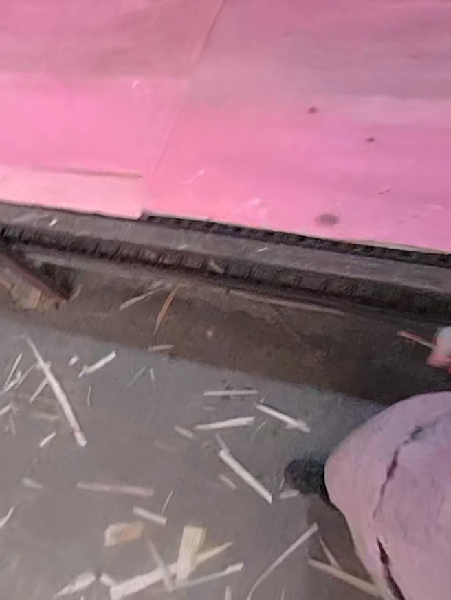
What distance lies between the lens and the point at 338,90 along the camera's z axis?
1.289 metres

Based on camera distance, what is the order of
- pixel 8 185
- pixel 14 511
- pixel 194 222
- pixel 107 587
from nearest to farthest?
pixel 194 222 → pixel 8 185 → pixel 107 587 → pixel 14 511

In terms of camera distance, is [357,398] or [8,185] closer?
[8,185]

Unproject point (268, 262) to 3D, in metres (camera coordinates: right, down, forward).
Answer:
(0.107, -0.094, 0.978)

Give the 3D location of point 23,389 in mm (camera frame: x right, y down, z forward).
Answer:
(-840, 373, 1630)

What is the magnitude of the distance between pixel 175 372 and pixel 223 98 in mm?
1078

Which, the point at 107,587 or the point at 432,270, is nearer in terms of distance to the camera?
the point at 432,270

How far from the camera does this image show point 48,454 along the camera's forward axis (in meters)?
1.529

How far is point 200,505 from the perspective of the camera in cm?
141.2

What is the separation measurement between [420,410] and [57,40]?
1.699 m

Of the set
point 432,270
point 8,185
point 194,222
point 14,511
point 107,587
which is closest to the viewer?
point 432,270

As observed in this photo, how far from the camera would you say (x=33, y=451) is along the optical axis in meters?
1.546

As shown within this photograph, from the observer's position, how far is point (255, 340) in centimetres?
159.2

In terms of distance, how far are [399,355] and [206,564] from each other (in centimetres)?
98.9

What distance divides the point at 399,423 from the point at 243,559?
42.08 inches

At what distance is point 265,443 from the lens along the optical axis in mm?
1460

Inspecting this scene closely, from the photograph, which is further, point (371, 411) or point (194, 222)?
point (371, 411)

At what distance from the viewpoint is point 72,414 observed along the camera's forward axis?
1.574m

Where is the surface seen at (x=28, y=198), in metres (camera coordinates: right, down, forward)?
(-0.569, -0.295, 1.131)

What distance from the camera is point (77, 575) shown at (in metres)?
1.357

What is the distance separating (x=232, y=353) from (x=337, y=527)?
0.711 meters

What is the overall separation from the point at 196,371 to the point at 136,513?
0.561 m

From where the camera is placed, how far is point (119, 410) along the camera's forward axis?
5.170 feet
